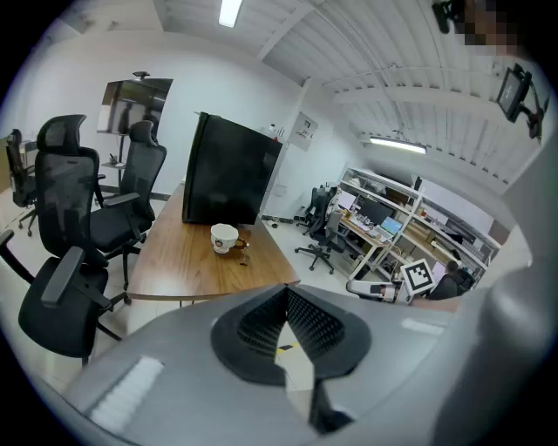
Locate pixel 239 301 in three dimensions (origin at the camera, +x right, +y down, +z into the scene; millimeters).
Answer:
(-27, 52, 77)

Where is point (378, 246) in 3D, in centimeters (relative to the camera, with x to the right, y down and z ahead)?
(138.7, 33.2, 160.2)

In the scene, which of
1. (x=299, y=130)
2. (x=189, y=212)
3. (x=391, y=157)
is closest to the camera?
(x=189, y=212)

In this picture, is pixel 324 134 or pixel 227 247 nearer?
pixel 227 247

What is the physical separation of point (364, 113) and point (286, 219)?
2918 millimetres

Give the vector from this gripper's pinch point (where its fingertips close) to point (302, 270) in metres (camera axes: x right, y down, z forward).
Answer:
(0.286, 0.609, 1.637)

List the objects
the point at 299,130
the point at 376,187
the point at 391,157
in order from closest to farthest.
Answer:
the point at 299,130, the point at 391,157, the point at 376,187

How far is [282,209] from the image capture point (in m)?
2.796

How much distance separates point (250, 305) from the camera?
7.3cm

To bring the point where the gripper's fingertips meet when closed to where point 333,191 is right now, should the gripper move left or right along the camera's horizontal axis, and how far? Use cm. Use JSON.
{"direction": "right", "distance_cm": 70.5}

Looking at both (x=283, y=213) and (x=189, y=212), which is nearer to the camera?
(x=189, y=212)

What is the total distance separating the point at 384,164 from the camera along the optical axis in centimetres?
312.8

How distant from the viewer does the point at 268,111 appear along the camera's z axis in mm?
1754

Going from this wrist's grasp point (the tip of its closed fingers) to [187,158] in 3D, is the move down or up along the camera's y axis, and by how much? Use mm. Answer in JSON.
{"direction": "up", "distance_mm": 1038}

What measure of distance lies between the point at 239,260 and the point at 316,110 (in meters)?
2.827

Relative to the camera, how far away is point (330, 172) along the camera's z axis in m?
2.945

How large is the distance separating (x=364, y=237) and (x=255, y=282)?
6.170ft

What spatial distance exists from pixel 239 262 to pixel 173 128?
2.253m

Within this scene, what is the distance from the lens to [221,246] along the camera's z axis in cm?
46.0

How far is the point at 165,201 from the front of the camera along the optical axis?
1776 mm

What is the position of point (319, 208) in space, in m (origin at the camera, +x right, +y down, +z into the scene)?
(0.785, -0.287, 2.602)

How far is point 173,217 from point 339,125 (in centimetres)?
339.4

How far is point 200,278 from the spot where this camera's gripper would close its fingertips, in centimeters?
37.9

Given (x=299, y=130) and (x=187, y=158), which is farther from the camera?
(x=299, y=130)

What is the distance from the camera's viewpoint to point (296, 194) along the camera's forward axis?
2.788 meters

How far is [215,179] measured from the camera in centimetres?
52.1

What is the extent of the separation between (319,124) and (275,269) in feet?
9.140
